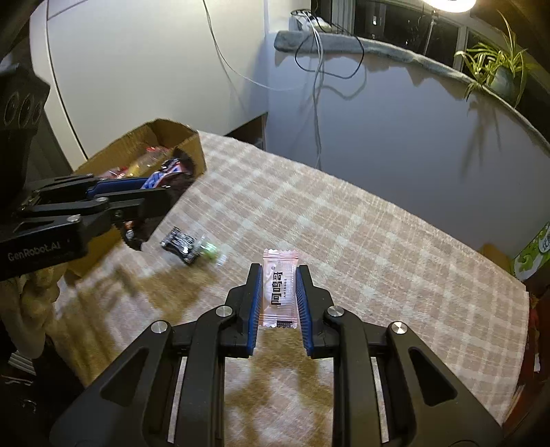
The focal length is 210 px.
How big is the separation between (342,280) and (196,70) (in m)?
0.561

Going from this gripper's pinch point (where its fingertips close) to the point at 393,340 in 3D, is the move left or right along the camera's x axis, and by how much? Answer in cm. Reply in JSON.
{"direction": "right", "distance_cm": 4.1}

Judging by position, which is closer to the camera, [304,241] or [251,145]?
[304,241]

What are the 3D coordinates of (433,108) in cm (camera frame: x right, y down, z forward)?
(41.7, -28.7, 38.8)

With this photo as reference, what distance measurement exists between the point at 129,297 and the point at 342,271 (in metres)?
0.223

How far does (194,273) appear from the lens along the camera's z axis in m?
0.197

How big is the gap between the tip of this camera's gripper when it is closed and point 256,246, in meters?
0.092

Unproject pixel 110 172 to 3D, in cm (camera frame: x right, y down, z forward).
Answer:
(-24.4, -6.6, 23.7)

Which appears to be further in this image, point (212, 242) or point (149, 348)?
point (212, 242)

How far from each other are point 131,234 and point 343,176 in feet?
2.354

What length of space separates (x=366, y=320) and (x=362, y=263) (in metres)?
0.060

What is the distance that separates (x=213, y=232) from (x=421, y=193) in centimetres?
63.9

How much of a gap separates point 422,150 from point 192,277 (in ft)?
2.087

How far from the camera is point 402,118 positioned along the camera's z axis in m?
0.468

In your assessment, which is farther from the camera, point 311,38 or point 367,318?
point 311,38

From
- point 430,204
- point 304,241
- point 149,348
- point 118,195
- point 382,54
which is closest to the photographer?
point 149,348

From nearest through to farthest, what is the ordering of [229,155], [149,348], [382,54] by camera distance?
1. [149,348]
2. [229,155]
3. [382,54]

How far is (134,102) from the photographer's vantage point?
1.100 ft

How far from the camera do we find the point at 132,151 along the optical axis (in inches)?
12.50

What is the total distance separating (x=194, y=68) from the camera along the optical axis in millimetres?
412

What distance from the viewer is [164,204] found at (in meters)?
0.124

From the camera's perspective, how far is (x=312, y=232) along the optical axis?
0.227 metres

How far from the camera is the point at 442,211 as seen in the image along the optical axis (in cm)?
54.0

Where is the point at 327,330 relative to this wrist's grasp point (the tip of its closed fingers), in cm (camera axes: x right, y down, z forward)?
(1.8, 0.7, -5.8)

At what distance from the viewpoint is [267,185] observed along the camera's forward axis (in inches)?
10.87

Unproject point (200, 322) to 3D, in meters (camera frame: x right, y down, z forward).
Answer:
(-0.028, 0.039, 0.069)

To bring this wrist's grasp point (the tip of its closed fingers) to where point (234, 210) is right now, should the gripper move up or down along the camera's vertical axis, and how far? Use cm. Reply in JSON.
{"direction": "up", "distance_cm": 4.4}
